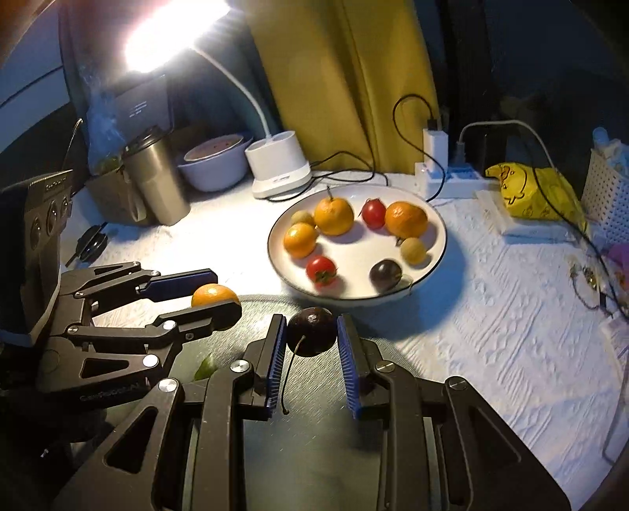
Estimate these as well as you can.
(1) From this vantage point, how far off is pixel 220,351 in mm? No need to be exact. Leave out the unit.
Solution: 184
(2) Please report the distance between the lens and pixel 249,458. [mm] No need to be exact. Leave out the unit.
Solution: 116
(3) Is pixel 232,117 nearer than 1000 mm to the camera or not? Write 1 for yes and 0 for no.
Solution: 1
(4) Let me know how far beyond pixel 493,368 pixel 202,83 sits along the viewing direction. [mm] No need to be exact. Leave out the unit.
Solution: 249
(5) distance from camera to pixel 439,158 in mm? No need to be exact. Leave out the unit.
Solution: 275
